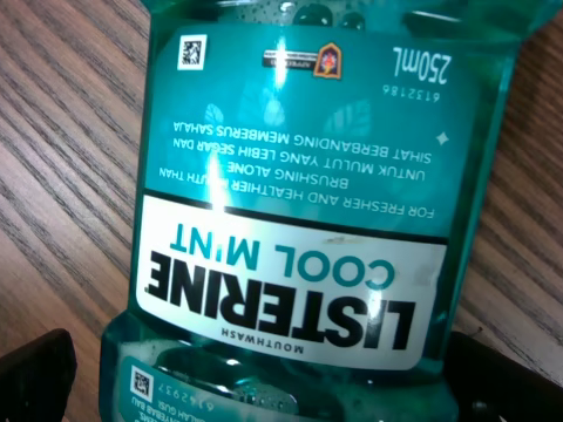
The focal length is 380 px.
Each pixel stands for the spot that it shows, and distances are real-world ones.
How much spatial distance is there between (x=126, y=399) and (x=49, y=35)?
0.104 m

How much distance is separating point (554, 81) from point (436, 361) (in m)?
0.070

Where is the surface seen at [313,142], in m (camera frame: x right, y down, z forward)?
(0.005, -0.011, 0.063)

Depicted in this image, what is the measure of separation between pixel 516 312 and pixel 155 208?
0.299ft

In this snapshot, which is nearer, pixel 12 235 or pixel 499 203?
pixel 499 203

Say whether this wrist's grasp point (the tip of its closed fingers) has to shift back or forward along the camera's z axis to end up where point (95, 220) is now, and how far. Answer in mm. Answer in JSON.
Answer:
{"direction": "forward", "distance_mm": 18}

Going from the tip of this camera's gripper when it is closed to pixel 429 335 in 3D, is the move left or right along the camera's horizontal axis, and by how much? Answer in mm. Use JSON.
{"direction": "right", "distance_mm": 33}

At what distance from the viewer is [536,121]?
0.093 metres

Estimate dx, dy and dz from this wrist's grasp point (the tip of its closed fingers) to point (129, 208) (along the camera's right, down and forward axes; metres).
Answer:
(-0.039, -0.035, 0.016)

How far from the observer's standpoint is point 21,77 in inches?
4.39

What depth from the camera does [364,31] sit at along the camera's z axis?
62mm

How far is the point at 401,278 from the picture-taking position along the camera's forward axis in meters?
0.067

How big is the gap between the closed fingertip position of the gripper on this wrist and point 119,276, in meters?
0.050

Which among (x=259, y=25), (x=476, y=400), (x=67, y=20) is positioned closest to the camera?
(x=259, y=25)

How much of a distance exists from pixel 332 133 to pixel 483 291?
65 millimetres

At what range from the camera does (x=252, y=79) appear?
0.208ft

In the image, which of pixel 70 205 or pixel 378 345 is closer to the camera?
pixel 378 345

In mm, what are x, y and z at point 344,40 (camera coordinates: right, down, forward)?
(10, -27, 61)

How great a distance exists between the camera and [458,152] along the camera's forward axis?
2.63 inches

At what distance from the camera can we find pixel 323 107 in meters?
0.062

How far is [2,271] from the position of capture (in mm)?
120

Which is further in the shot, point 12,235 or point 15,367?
point 12,235

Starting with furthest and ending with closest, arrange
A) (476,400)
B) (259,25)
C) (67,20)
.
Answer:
1. (67,20)
2. (476,400)
3. (259,25)

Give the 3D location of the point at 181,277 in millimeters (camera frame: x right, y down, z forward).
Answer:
(-19, 12, 69)

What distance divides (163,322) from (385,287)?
1.63 inches

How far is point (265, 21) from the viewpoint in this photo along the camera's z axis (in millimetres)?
63

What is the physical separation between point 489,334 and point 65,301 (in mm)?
124
